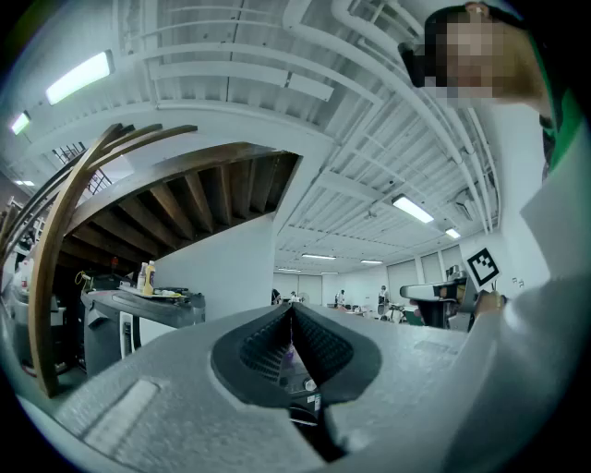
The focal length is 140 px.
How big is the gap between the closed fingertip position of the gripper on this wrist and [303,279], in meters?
5.662

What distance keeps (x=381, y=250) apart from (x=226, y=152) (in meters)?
5.002

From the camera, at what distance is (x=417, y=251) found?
415.5 centimetres

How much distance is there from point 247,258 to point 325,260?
3.298m

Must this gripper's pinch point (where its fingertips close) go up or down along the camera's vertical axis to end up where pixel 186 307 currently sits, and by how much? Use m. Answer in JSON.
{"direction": "down", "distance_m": 0.408}

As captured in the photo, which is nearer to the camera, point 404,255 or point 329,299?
point 404,255

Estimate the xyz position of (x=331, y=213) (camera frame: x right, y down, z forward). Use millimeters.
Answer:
(742, -386, 2590)

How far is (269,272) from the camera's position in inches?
80.81

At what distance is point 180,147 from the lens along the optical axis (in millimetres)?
940

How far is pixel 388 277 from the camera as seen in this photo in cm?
473.7

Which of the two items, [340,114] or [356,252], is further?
[356,252]

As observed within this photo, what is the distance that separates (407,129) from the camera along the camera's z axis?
974 mm

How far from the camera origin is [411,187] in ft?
5.211

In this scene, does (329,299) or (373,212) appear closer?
(373,212)

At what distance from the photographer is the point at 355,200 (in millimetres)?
2164

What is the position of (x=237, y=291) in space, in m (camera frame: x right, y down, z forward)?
(-0.763, 0.795, 1.777)

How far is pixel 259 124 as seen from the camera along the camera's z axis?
90.7 cm

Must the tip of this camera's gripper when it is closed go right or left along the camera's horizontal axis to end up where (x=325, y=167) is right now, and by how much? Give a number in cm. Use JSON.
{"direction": "right", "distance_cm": 31.5}

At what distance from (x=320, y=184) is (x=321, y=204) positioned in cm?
81.8

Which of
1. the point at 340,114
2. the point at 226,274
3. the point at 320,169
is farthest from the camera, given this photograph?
the point at 226,274

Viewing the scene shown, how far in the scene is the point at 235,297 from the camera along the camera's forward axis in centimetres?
173.8

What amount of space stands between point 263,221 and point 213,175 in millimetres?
1243

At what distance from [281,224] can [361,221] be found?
163.6 cm

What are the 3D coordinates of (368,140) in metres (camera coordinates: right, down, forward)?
(0.799, -0.984, 1.205)

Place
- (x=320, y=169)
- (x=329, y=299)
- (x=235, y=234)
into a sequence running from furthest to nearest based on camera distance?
1. (x=329, y=299)
2. (x=235, y=234)
3. (x=320, y=169)

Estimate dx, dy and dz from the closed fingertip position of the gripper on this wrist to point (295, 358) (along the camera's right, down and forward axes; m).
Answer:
(0.004, 0.658, 0.529)

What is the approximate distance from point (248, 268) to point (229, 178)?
49.01 inches
